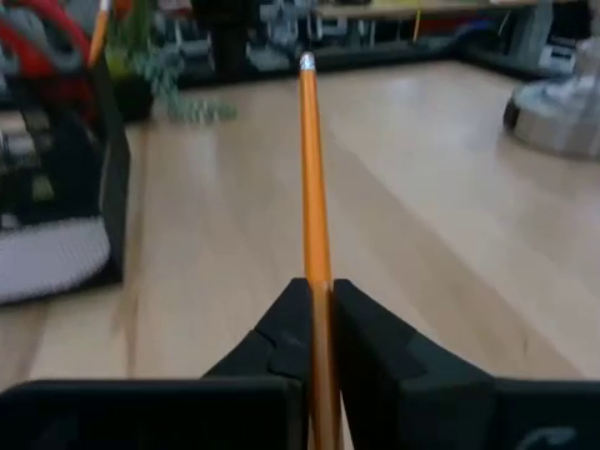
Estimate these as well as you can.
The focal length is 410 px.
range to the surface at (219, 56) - 584 mm
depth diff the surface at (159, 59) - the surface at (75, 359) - 270 mm
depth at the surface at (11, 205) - 276 mm
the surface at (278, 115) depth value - 471 mm
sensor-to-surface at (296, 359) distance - 64 mm
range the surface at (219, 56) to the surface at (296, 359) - 596 mm
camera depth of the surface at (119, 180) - 292 mm
